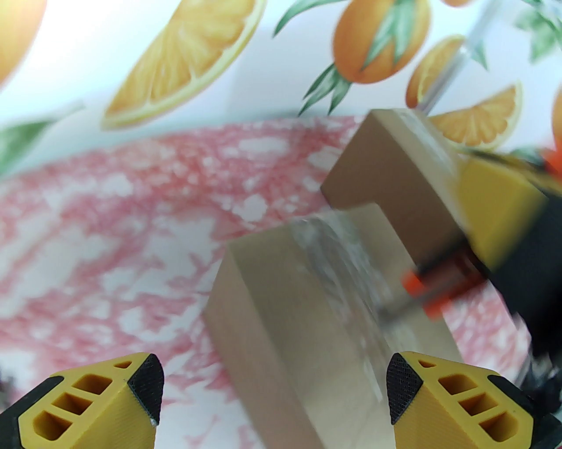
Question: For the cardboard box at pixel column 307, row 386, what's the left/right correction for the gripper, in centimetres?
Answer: 2.5 cm right, more or less.

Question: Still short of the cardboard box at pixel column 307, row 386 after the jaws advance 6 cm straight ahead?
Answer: No

